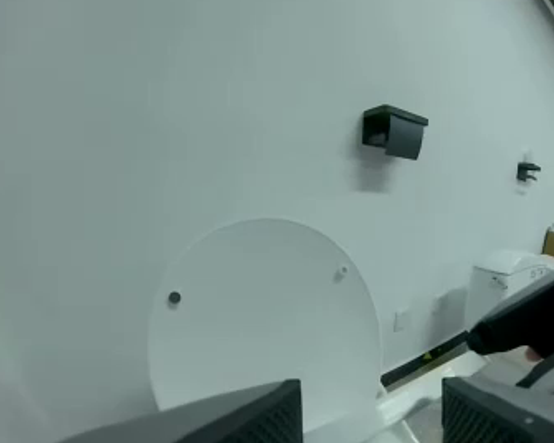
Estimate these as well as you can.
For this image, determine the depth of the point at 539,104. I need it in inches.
39.3
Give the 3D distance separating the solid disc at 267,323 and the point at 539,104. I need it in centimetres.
203.9
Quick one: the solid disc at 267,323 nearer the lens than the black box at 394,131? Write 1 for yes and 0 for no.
1
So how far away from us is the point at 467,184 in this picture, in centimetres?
86.9
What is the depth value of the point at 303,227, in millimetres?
388
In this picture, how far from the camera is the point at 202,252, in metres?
0.353
